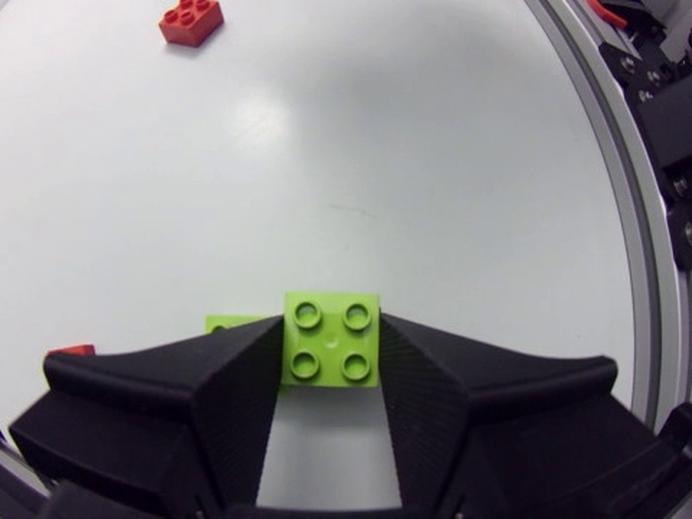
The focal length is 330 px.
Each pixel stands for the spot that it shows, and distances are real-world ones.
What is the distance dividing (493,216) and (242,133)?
0.435 feet

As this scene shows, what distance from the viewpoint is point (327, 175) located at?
14.9 centimetres

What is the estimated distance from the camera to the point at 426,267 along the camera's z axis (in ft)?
0.470

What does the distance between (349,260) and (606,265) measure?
6.02 inches

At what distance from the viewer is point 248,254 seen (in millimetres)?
140

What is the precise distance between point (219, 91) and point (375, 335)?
0.495ft

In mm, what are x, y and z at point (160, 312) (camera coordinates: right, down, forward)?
(-85, 26, 133)

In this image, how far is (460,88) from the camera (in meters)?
0.164

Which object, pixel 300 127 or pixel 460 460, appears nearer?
pixel 460 460

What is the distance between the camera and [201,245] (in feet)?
0.458

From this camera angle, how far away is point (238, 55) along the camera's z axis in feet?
0.531

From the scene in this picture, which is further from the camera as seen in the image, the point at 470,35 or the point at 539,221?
the point at 470,35

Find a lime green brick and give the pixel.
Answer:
(332,330)

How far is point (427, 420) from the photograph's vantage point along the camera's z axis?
2.21 inches

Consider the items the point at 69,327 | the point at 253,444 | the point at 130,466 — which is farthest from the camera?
the point at 69,327

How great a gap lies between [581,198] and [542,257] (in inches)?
2.07

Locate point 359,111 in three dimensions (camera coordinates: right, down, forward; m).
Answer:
(0.008, -0.076, 0.157)

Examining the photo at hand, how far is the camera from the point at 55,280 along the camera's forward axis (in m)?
0.130
